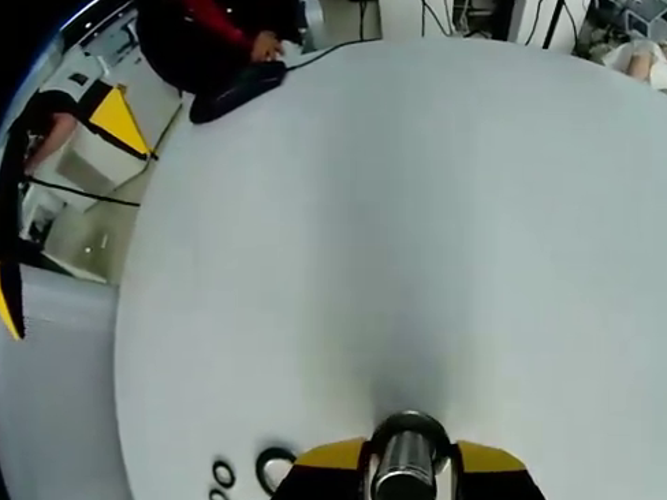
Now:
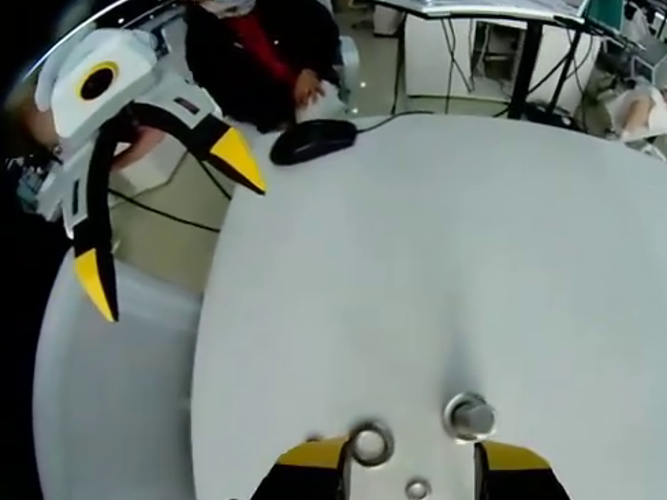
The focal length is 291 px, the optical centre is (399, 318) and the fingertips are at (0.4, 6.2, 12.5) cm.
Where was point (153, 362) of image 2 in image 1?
[81, 371]
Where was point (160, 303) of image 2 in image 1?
[79, 306]
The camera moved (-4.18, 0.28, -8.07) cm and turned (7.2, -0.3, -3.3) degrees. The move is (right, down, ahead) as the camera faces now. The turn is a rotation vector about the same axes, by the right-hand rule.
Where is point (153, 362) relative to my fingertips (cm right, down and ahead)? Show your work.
In image 1: (81, 371)
Lens distortion: too large to triangulate
Depth by eye ≈ 21.1 cm
Right of the camera ≈ -24.7 cm
Down from the camera ≈ 4.5 cm
Offset = (right, down, depth) - fingertips = (-24.7, 4.5, 21.1) - (0.4, 6.2, 12.5) = (-25.1, -1.7, 8.6) cm
Would the fingertips close on that exact spot? no
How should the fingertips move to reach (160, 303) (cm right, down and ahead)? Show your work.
In image 1: (79, 306)
Lens distortion: too large to triangulate
Depth by eye ≈ 21.6 cm
Right of the camera ≈ -23.8 cm
Down from the camera ≈ -1.4 cm
Offset = (right, down, depth) - fingertips = (-23.8, -1.4, 21.6) - (0.4, 6.2, 12.5) = (-24.2, -7.6, 9.1) cm
Would the fingertips close on that exact spot? no
